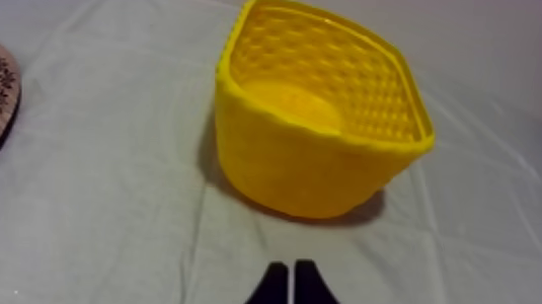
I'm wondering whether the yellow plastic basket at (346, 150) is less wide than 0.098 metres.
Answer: Nope
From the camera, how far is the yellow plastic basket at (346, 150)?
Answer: 0.250 metres
